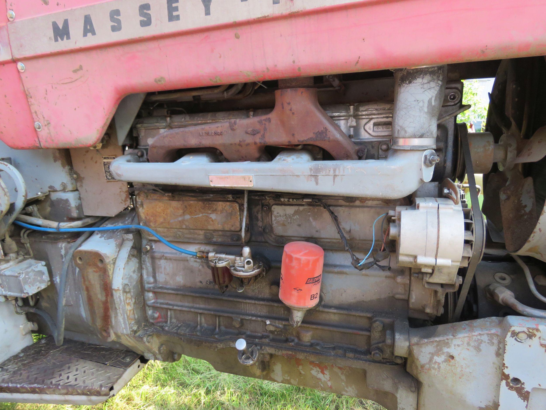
Which lies at a shorter distance from the camera: the orange oil filter located at (300, 278) or the blue wire located at (110, 229)?
Answer:
the orange oil filter
In the real world, how long is the orange oil filter located at (300, 278)?
Answer:
7.0 inches
What's the distance from my viewpoint to the alternator located at (433, 238)?
Answer:
28.4 inches
Not the length, the width: how wide is the orange oil filter located at (300, 278)?
Answer:
3.4 inches
Do you know how wide the alternator located at (433, 238) is?
Answer:
6.5 inches
